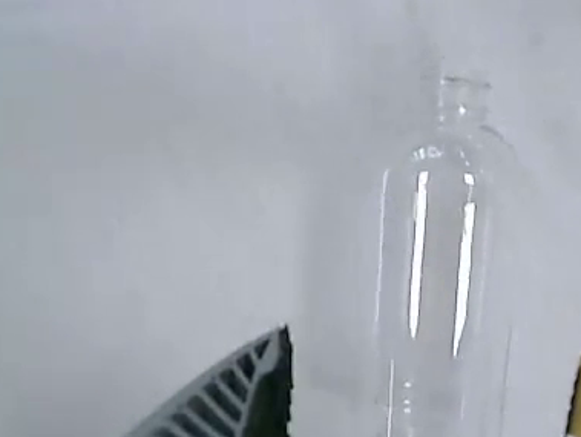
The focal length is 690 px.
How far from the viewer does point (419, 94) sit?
20.5cm

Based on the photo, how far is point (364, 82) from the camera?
0.684 ft

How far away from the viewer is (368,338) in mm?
220

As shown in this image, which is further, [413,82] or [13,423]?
[13,423]

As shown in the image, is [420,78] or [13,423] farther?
[13,423]

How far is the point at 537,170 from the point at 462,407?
0.078 m

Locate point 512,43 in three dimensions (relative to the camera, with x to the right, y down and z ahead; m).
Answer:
(0.064, -0.051, 0.198)

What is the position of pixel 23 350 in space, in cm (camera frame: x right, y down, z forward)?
(-9.1, 4.5, 24.6)

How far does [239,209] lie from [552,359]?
0.357 feet

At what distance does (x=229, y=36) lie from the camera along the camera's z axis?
215mm

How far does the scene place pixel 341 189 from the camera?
214mm

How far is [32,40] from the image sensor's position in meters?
0.229

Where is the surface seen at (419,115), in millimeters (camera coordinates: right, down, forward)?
(39, -31, 206)

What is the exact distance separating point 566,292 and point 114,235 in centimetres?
14.5

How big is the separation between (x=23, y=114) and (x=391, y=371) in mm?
145

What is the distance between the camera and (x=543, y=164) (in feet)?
0.658

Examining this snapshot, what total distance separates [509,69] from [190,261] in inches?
4.55

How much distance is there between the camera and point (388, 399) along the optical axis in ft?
0.726

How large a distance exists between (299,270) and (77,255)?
0.075 m

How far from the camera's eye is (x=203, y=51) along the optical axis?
21.8 centimetres
